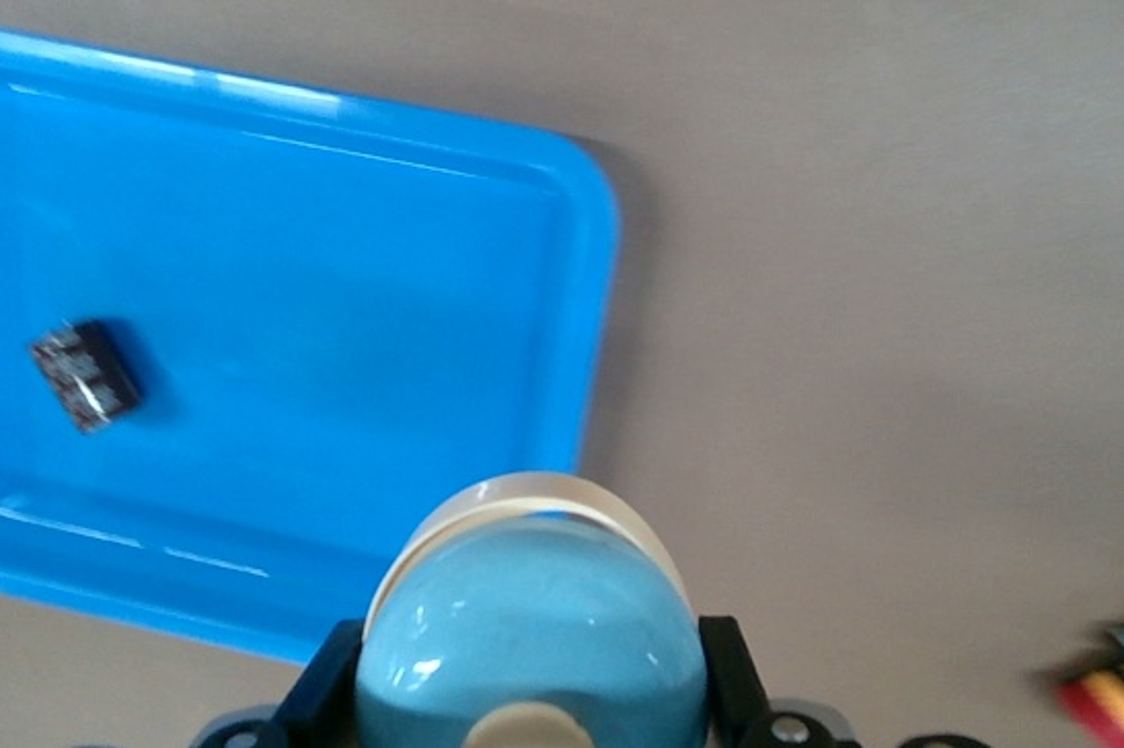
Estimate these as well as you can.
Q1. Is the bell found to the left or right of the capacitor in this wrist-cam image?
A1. Right.

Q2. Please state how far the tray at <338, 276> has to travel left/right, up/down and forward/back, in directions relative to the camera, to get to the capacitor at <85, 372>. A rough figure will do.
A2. 11 cm left, 4 cm down, 0 cm forward.

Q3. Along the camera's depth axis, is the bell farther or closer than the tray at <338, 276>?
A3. Closer.

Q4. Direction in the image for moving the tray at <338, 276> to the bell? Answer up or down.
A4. Down.

